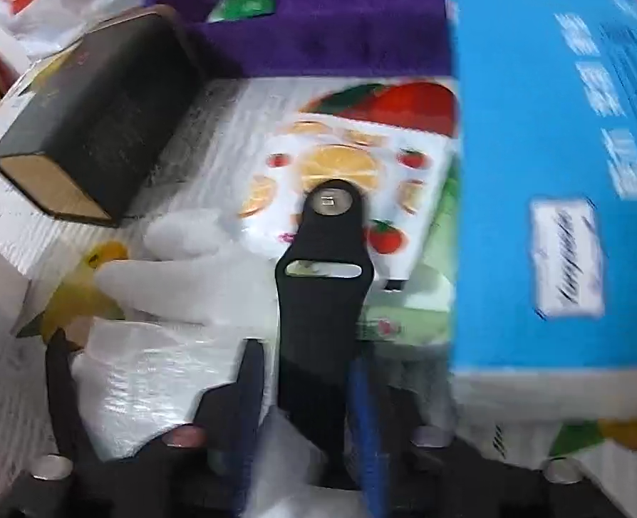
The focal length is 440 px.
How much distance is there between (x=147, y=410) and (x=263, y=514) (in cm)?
5.1

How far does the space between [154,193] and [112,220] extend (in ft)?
0.09

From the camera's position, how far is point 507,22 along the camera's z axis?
0.12m

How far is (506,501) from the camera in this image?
6.5cm

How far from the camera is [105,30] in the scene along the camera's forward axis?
0.22m

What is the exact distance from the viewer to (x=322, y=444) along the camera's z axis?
118 millimetres

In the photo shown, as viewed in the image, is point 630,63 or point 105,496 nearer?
point 105,496

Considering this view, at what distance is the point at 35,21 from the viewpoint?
1.204 feet

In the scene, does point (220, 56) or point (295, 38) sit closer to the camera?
point (295, 38)

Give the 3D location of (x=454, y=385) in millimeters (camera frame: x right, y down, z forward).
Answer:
(29, 27, 88)

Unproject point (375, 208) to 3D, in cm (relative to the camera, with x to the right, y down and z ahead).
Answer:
(1.8, -1.5, 13.4)

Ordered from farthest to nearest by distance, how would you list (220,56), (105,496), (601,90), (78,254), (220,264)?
(220,56) → (78,254) → (220,264) → (601,90) → (105,496)

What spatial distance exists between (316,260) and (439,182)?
48mm

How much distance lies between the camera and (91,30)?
234 mm

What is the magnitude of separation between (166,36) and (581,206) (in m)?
0.23

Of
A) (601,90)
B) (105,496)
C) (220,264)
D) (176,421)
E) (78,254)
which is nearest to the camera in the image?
(105,496)

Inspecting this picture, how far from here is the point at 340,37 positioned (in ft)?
0.67

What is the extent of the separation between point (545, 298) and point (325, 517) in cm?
8.6

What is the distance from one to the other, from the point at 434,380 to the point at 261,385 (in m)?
0.06

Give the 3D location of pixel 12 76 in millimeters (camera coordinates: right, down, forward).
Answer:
(-617, -362, 670)

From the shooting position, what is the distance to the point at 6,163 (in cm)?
19.0

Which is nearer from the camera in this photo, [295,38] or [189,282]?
[189,282]

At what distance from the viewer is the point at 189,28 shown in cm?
22.9
